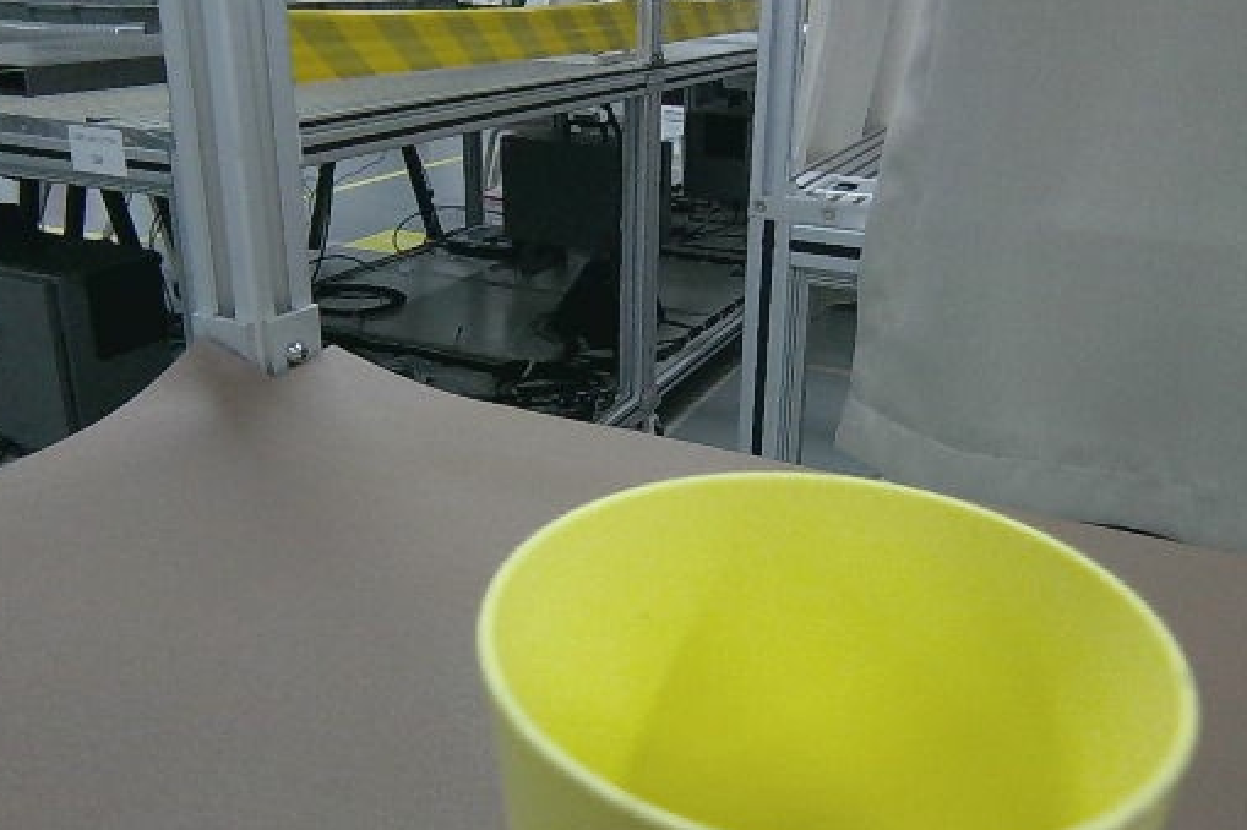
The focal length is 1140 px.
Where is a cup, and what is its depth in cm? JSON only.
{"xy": [841, 777], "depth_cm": 16.9}
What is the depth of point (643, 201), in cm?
223.8
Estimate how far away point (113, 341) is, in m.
1.836
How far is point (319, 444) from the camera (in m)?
0.385
